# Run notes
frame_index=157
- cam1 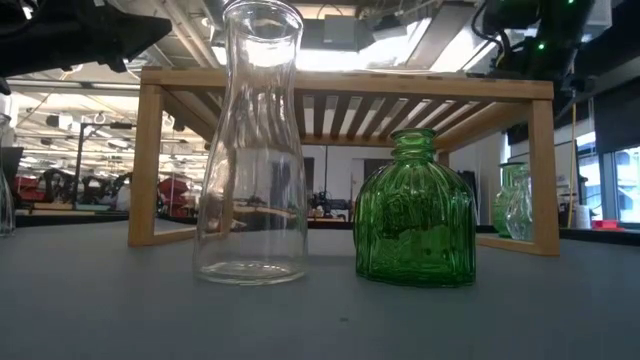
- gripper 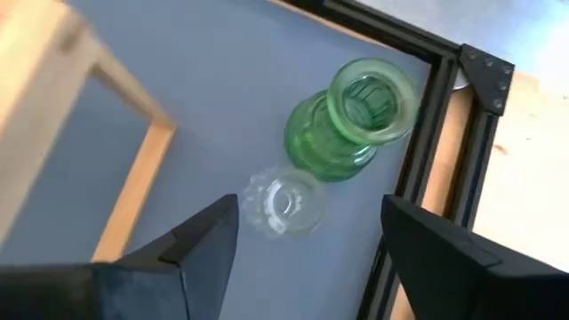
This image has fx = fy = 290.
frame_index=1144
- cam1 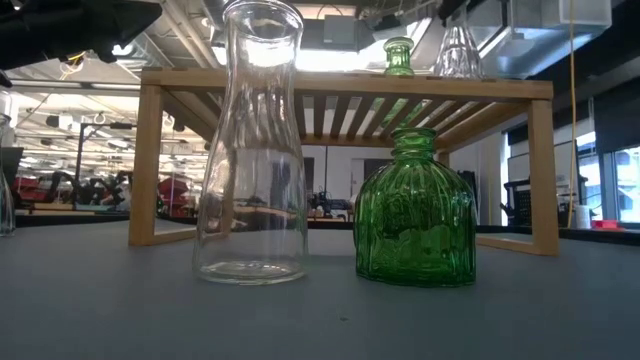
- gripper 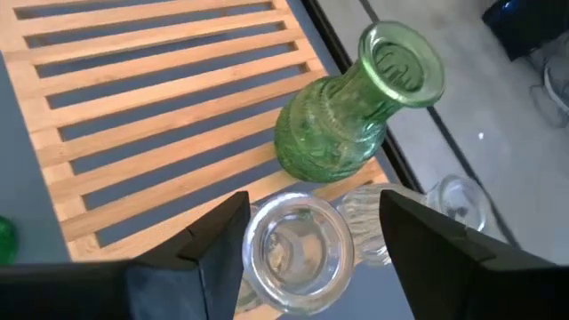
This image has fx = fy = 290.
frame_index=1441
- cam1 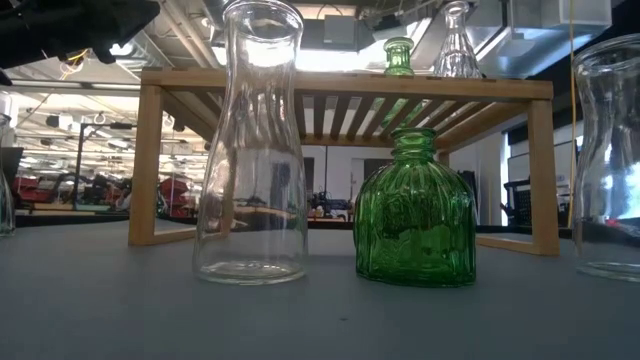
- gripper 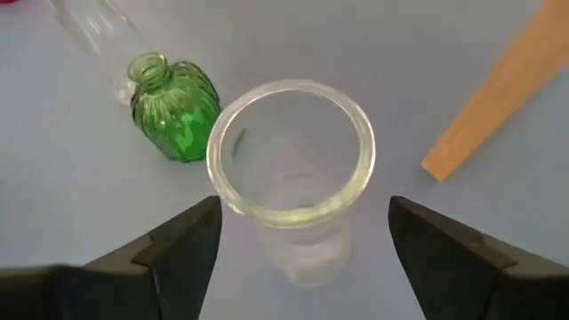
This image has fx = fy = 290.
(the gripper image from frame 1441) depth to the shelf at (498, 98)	5.5 inches
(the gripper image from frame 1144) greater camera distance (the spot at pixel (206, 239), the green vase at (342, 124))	the green vase at (342, 124)
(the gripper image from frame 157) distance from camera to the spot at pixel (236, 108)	11.0 inches
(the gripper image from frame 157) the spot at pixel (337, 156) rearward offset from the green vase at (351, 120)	1.8 inches
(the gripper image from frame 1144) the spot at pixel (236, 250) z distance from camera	3.4 inches
